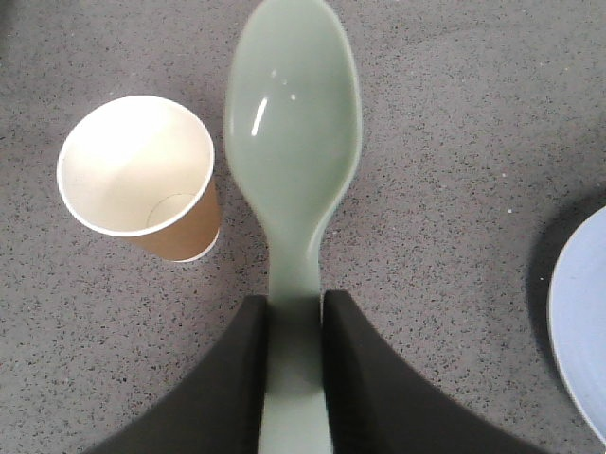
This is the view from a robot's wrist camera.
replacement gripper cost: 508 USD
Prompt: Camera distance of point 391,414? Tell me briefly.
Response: Around 67 mm.

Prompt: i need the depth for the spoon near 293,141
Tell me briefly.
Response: About 136 mm.

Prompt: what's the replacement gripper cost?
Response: The replacement gripper costs 508 USD.

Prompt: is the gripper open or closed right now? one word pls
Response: Closed

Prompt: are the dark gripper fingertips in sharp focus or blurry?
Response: The fingertips look blurry.

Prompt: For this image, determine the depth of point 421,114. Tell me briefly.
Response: 431 mm.

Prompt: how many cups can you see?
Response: just one

